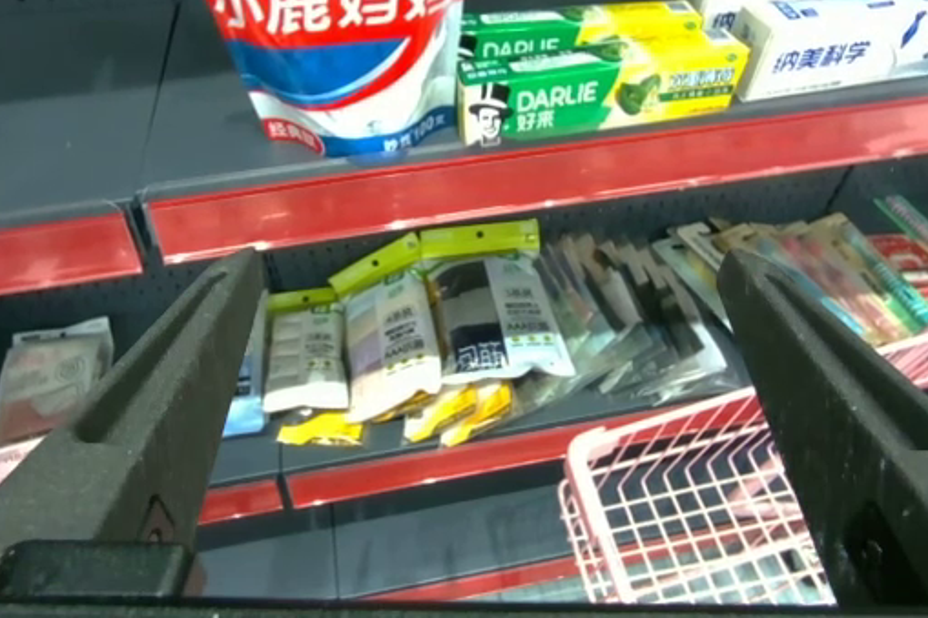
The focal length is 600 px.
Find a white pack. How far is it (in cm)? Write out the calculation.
Position in the image: (307, 370)
Edges: (269, 352), (342, 348)
Size in the image = sqrt((342 - 269)**2 + (352 - 348)**2) = 73 px
Physical size ~ 8.4 cm
Distance from the camera = focal length * physical size / size in the image = 600 * 8.4 / 73 = 69.0 cm
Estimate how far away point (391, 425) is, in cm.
67.5
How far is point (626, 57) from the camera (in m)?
0.35
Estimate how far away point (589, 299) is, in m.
0.72
